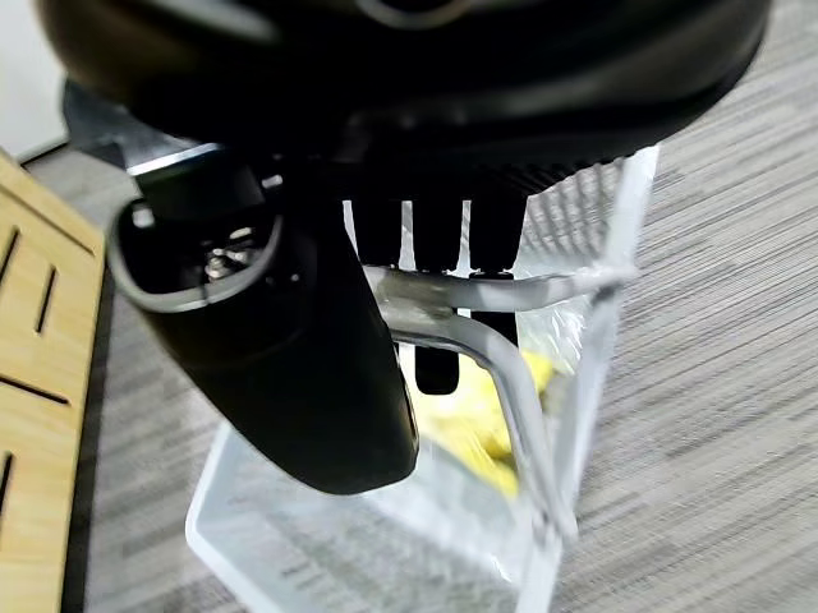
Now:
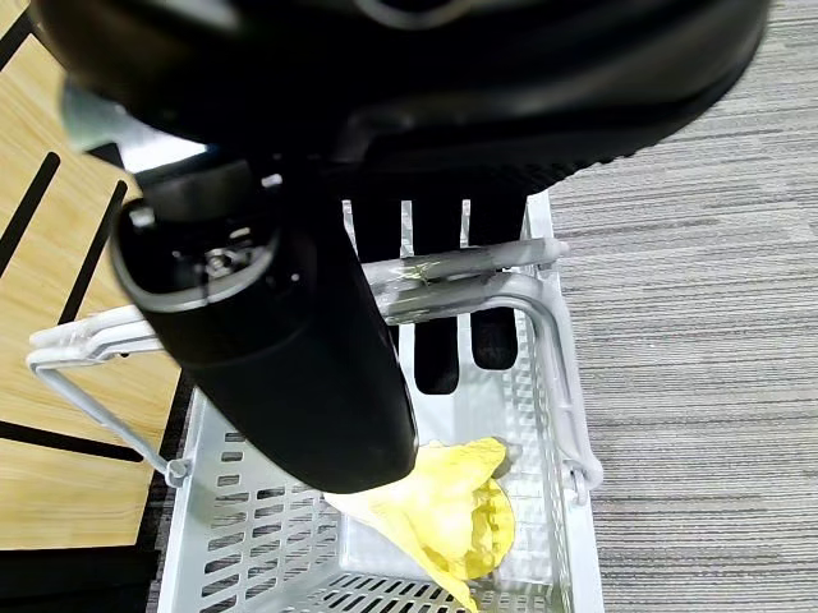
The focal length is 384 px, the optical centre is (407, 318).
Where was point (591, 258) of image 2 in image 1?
hidden
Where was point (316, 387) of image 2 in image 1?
on the gripper
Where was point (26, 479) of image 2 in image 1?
out of view
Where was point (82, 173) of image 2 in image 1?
out of view
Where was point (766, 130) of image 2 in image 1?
hidden
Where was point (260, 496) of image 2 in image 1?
out of view
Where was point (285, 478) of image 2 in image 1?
out of view
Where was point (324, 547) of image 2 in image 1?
out of view
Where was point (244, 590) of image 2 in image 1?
out of view
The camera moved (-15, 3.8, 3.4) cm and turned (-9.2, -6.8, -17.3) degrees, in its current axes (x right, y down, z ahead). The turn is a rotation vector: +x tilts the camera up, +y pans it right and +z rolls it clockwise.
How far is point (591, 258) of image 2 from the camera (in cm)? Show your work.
In image 1: hidden, so can't triangulate
Depth ~ 69.1 cm
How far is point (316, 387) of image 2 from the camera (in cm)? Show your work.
In image 1: it moves with the camera, so can't triangulate
Depth ~ 6.6 cm
